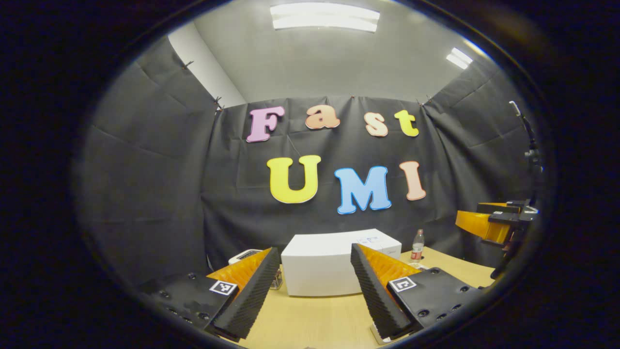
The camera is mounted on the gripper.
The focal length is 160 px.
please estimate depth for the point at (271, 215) 90.0 cm.
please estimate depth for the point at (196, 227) 75.5 cm.
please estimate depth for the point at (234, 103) 206.2 cm.
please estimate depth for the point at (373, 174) 96.5 cm.
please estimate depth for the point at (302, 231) 88.2 cm.
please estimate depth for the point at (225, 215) 87.6 cm.
